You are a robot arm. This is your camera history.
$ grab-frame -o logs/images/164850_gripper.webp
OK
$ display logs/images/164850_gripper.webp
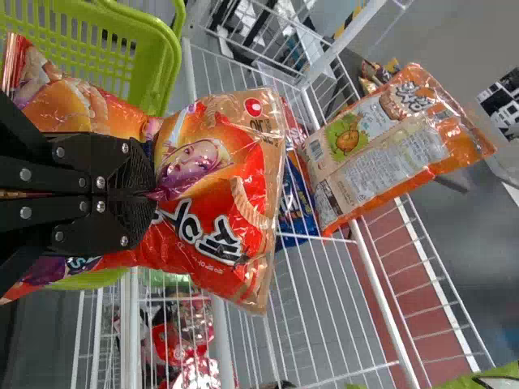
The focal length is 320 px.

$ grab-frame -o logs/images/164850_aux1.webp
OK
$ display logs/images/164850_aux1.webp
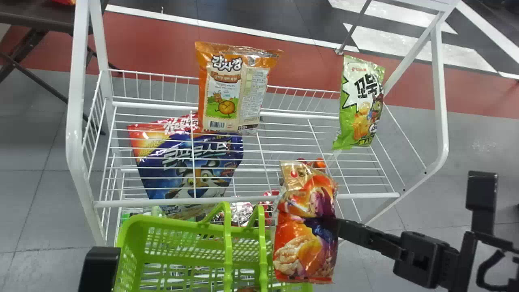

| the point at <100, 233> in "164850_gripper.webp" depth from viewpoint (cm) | 13.2 |
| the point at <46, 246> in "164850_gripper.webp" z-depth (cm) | 11.0 |
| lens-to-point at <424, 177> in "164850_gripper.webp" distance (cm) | 36.5 |
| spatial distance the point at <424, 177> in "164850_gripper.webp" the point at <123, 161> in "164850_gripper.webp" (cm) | 33.1 |
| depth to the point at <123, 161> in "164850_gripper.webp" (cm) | 14.6 |
